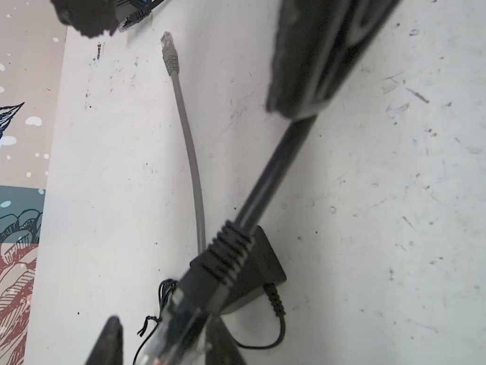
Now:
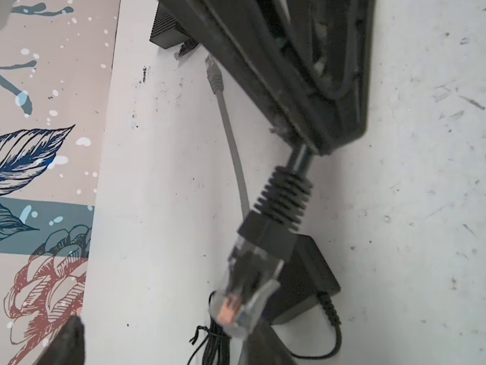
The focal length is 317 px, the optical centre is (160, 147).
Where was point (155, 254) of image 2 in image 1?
[107, 241]
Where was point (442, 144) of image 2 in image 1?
[388, 136]
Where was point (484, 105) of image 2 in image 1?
[428, 99]
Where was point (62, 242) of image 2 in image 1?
[10, 228]
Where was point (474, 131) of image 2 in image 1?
[418, 124]
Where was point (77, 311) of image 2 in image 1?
[27, 298]
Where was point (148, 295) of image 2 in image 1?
[99, 283]
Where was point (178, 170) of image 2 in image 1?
[132, 154]
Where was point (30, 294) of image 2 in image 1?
out of view
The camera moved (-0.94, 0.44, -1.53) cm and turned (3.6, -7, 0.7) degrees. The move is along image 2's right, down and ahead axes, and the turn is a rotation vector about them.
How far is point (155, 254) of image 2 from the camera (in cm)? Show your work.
Match in image 1: (107, 241)
Lens distortion: small, but non-square pixels can throw off triangulation
Estimated depth ≈ 36.4 cm
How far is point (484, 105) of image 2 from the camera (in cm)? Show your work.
Match in image 1: (428, 99)
Lens distortion: small
With the camera's turn undone = (428, 99) rotated by (-3.6, 7, -0.7) degrees = (499, 111)
Disparity in x = 499 - 484 = 15 px
Pixels from centre = 499 - 160 = 339 px
Depth = (focal length * move right - pixels from centre * move ahead) / disparity = (317 * (-0.94) - 339 * (-1.53)) / 15 = (-297.98 - (-518.67)) / 15 = 220.69 / 15 = 14.7 cm
